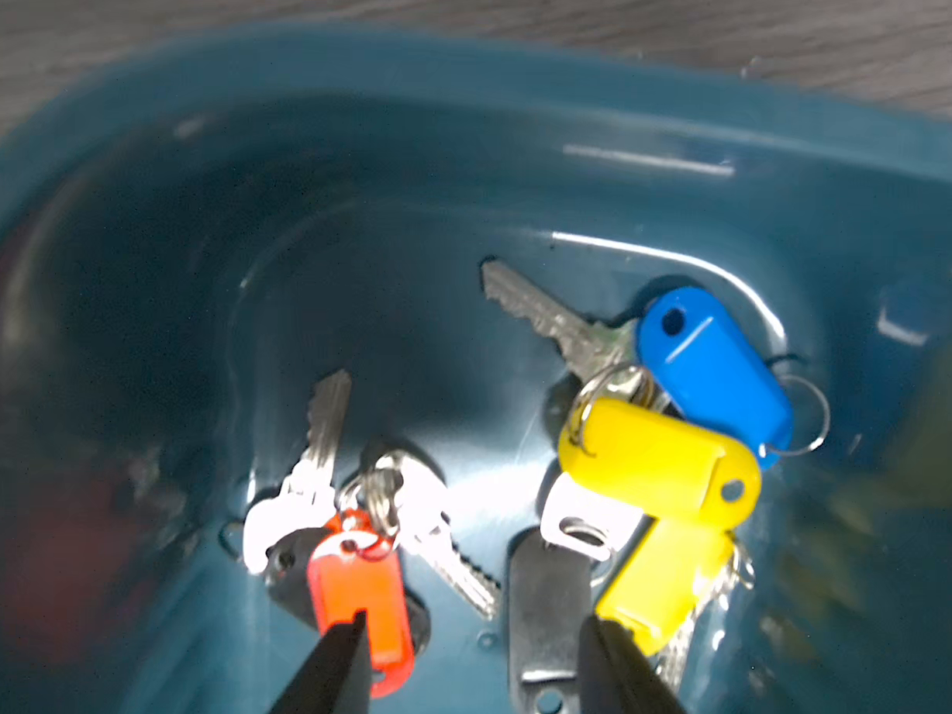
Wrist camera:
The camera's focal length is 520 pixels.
### If someone who confuses left with right were asked to point at the object on the left here, which would they point at, the red tag at 363,589 or the black tag at 545,620?
A: the black tag
B: the red tag
A: the black tag

### If this photo were rotated a quarter turn clockwise, would the black tag at 545,620 end up below or above the red tag at 363,589?
A: below
B: above
A: below

